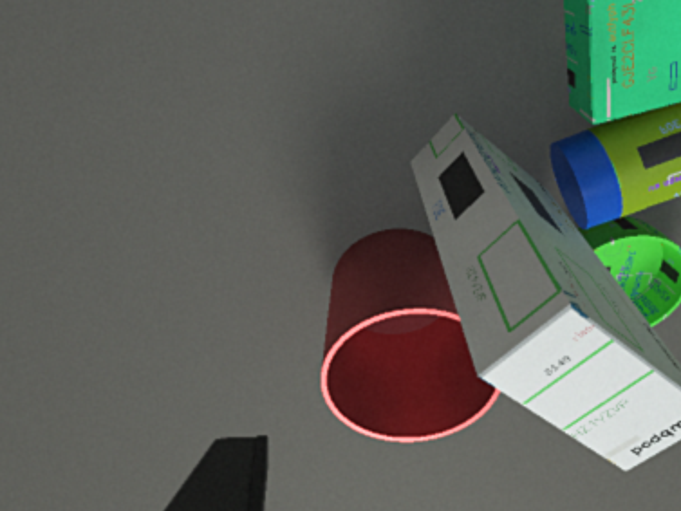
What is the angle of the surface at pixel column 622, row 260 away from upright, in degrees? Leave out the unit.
90
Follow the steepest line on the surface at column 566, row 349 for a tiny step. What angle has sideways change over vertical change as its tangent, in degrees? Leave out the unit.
90
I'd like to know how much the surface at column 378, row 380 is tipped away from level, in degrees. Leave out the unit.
86
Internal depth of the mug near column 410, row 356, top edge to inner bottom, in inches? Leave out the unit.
3
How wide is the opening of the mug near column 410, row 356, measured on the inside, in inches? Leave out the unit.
3
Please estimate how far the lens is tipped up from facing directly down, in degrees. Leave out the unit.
32
